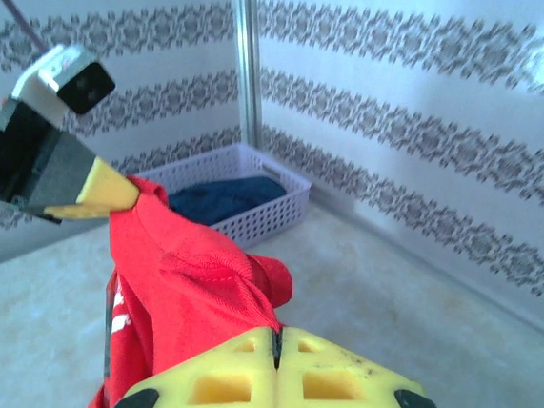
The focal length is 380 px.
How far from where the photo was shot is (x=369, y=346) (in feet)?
1.64

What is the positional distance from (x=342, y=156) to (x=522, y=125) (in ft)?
1.07

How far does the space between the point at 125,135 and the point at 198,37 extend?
9.79 inches

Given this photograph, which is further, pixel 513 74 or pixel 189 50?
pixel 189 50

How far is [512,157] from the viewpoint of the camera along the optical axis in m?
0.49

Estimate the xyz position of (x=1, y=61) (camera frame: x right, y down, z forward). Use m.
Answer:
(-0.422, -0.222, 0.585)

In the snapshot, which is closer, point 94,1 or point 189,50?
point 94,1

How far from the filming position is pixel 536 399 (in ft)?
1.42

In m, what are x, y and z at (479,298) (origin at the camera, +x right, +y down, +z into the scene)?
(0.319, 0.146, 0.566)

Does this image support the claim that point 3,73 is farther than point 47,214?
Yes

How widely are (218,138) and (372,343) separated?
587 mm

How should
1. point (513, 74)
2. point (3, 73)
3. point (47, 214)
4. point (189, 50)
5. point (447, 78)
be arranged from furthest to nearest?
1. point (189, 50)
2. point (3, 73)
3. point (447, 78)
4. point (513, 74)
5. point (47, 214)

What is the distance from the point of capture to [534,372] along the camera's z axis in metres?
0.46

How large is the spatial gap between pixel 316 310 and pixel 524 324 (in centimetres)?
29.6

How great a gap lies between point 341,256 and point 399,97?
0.28 metres

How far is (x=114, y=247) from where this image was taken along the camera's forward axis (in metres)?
0.27

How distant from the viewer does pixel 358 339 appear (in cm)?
51.1

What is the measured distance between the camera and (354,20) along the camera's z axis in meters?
0.61

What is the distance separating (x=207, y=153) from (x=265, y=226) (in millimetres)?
247

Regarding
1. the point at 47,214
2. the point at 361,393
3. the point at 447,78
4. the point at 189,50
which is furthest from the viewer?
the point at 189,50

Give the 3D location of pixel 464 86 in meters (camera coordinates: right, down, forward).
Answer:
(0.262, -0.160, 0.504)

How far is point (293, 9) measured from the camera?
70.2cm

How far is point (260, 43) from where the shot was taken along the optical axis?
813 mm
